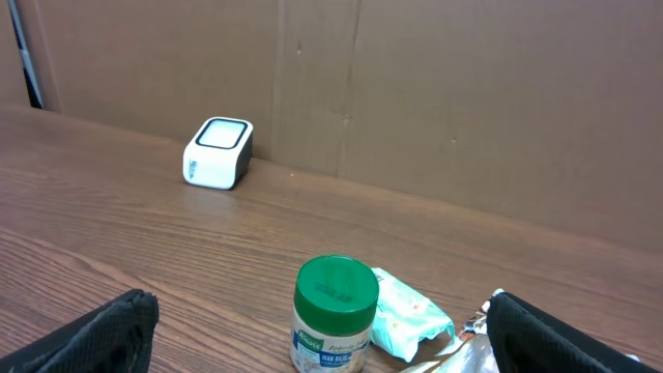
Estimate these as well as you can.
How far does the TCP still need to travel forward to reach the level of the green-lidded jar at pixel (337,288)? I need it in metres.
0.12 metres
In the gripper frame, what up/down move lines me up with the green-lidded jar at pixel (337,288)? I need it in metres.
down 0.10 metres
